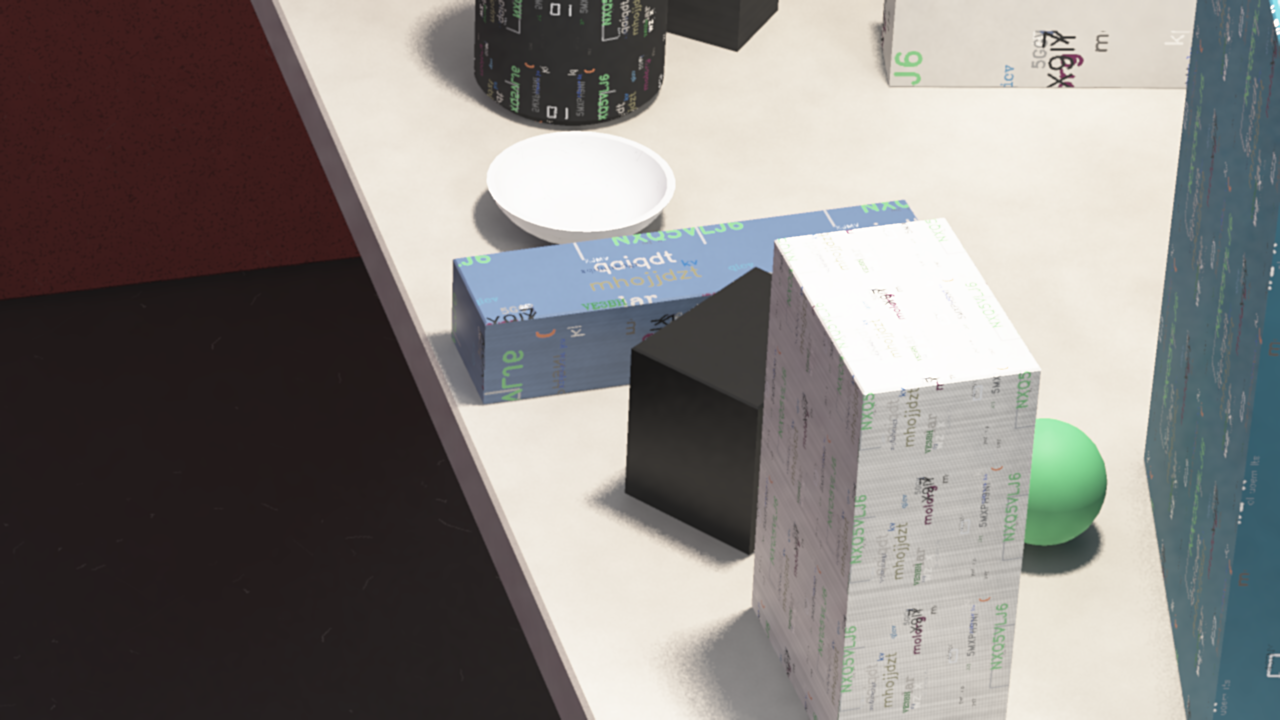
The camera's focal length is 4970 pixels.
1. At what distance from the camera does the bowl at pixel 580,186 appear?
That's 209 centimeters.
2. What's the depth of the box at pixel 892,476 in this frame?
It's about 171 centimeters away.
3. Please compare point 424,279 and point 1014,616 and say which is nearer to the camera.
point 1014,616
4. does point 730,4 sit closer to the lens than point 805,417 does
nope
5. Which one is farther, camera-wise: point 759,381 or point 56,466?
Point 56,466 is farther.
